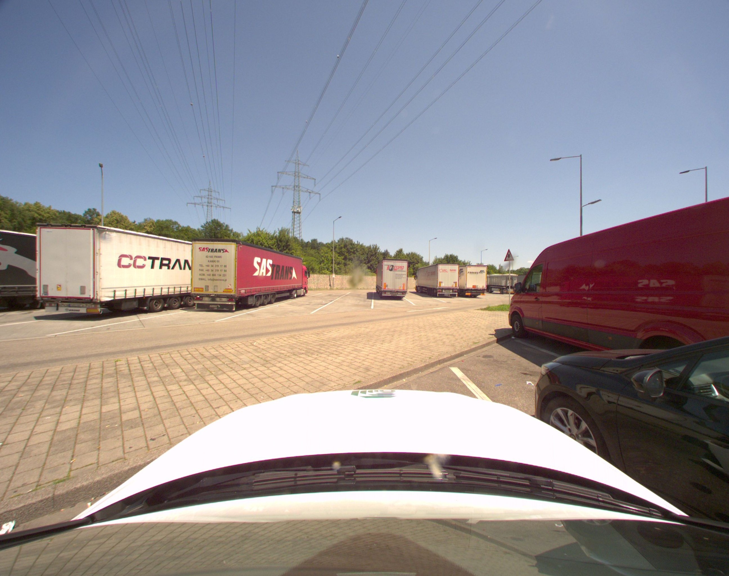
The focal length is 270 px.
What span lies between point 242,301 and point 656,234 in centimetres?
1763

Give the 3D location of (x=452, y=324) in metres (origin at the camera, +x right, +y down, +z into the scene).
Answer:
(2.98, 1.34, 9.84)

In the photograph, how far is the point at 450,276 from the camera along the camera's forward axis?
31892 mm

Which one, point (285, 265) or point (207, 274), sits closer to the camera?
point (207, 274)

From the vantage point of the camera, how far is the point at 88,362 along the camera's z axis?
18.0 feet

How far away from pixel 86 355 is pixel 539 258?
35.8ft

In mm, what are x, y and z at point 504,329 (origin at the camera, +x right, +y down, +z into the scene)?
(4444, 1385, 8948)

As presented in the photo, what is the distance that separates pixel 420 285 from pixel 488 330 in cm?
3456

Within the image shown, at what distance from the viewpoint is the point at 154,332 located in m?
9.32

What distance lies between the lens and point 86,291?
1145 centimetres

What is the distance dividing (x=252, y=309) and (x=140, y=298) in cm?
545

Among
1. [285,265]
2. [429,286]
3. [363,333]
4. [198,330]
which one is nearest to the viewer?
[363,333]

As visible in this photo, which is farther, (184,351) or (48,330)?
(48,330)

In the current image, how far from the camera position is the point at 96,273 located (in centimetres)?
1144

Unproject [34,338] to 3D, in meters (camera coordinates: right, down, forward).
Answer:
(-10.31, 1.58, 8.38)

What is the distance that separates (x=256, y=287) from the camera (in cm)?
1778

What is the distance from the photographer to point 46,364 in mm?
5262

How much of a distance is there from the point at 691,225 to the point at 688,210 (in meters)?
0.21

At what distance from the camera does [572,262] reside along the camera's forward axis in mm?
5697

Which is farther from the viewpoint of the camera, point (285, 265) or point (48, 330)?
point (285, 265)

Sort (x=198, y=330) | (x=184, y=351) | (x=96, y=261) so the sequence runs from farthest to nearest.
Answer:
(x=96, y=261), (x=198, y=330), (x=184, y=351)

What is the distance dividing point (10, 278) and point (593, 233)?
2340 cm

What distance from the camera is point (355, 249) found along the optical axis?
57193mm
